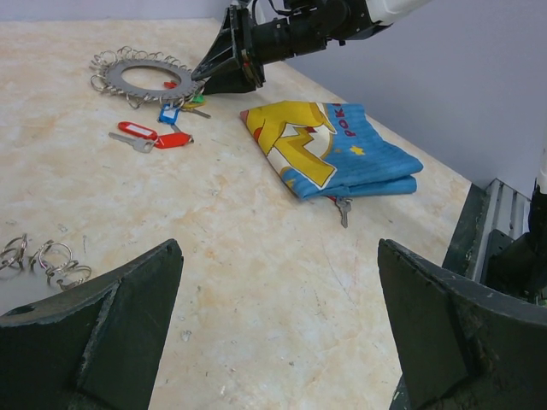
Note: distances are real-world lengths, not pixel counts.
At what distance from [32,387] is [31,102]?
437 millimetres

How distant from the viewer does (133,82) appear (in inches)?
19.49

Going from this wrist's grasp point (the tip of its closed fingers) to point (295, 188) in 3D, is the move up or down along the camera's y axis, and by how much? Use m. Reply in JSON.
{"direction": "up", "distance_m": 0.041}

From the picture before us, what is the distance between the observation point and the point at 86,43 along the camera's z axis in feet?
1.736

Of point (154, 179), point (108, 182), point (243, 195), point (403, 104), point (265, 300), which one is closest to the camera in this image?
point (265, 300)

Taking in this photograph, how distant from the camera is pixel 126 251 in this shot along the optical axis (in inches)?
11.69

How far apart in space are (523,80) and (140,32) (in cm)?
71.3

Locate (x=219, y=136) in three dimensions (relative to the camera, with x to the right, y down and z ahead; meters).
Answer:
(-0.083, -0.098, 0.471)

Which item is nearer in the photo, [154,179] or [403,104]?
[154,179]

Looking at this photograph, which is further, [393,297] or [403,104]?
[403,104]

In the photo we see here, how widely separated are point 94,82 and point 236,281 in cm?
35.9

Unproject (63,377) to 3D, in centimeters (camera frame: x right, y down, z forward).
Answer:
(-4.5, 3.6, 7.0)

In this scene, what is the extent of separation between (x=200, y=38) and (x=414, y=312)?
0.736 m

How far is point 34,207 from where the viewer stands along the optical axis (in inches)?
11.69

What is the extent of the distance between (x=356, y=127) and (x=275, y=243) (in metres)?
0.308

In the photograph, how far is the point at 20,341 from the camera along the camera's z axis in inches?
2.28

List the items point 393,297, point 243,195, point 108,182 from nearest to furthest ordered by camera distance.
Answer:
point 393,297
point 108,182
point 243,195

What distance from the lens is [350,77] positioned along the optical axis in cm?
76.5

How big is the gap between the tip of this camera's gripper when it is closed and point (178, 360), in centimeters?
15.8

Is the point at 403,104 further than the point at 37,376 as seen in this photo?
Yes

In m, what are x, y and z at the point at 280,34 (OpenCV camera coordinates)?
(0.004, -0.245, 0.475)

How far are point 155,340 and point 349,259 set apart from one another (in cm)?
29.6

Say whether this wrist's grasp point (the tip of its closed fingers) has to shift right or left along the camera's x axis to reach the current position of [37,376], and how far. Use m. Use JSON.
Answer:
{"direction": "left", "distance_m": 0.047}

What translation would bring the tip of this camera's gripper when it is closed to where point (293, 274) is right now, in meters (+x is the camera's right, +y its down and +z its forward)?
(0.015, 0.052, 0.194)

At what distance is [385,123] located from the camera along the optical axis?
765 mm

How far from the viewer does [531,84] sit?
23.49 inches

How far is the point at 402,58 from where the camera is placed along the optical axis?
0.691 m
